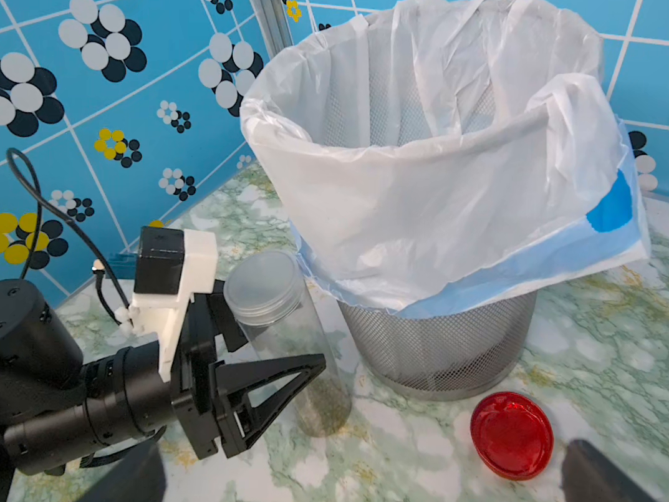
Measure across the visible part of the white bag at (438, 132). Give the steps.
Physical size: about 20.5 cm
Opposite edges: (284, 207), (602, 53)
Apparent size = sqrt((602 - 284)^2 + (207 - 53)^2) = 353 px
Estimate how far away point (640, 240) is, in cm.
19.3
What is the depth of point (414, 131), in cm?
42.6
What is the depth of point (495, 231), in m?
0.22
